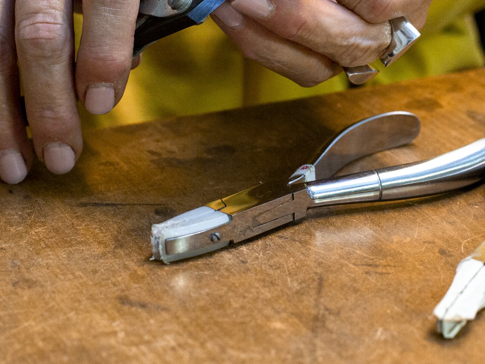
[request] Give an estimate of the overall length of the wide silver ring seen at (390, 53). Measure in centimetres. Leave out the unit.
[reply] 2.9
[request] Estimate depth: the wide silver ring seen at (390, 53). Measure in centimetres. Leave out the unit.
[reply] 43.4
